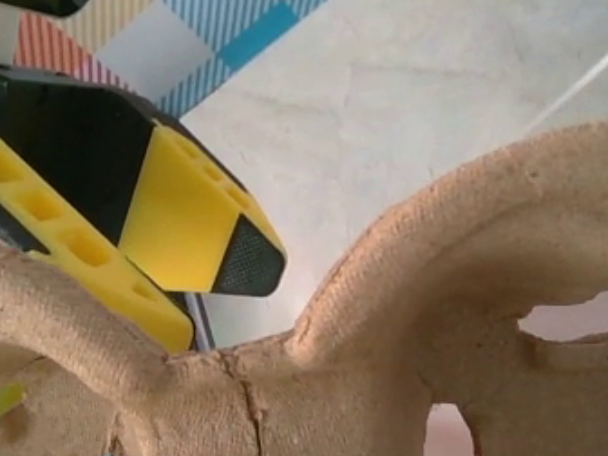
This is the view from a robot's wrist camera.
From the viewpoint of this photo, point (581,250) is 81 millimeters away.
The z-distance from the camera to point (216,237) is 230 millimeters.
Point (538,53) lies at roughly 519 millimeters from the camera.
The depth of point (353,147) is 574 millimeters.
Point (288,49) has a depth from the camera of 670 millimeters.
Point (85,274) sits 131 millimeters from the camera.
